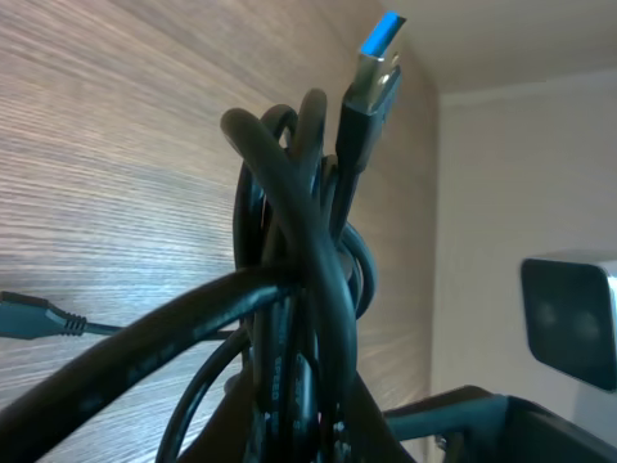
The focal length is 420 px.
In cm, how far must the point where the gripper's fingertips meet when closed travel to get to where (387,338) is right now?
57.8

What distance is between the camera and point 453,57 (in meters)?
0.75

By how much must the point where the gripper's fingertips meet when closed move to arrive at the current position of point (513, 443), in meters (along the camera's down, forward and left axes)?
(0.045, 0.060, -0.079)

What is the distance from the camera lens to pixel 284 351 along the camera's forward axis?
0.08 metres

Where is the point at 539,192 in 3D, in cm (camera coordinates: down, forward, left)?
(-7.4, 79.5, -43.7)

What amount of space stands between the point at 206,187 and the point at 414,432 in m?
0.23

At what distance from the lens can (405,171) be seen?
2.321ft

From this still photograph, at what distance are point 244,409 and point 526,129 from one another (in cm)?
89.7

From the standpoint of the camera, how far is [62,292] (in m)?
0.22

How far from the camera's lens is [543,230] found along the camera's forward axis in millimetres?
785

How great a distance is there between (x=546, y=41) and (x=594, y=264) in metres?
0.71

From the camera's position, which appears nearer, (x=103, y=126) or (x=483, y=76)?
(x=103, y=126)

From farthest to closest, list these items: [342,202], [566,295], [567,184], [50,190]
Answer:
[567,184]
[50,190]
[566,295]
[342,202]

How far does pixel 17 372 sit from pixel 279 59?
323 millimetres

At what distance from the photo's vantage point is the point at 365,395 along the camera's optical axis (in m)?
0.07

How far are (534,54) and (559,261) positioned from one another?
0.73 metres

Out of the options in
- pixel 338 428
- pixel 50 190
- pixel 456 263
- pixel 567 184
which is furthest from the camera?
pixel 456 263

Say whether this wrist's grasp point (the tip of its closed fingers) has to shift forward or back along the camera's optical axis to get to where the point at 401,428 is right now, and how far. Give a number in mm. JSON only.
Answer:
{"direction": "forward", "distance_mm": 55}

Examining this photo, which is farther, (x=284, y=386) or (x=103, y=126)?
(x=103, y=126)

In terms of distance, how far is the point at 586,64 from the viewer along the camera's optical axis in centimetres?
74.8

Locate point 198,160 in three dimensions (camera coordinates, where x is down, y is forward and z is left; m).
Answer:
(-0.053, 0.308, 0.082)

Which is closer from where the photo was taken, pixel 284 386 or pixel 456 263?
pixel 284 386

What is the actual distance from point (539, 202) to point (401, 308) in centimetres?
34.7

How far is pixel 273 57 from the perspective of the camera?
1.265 ft

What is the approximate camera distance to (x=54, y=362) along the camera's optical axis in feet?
0.72

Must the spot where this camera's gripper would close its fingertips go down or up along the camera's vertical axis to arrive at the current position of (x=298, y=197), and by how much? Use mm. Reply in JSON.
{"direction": "up", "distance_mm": 40}

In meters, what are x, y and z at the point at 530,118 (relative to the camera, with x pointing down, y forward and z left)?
(-0.219, 0.816, -0.431)
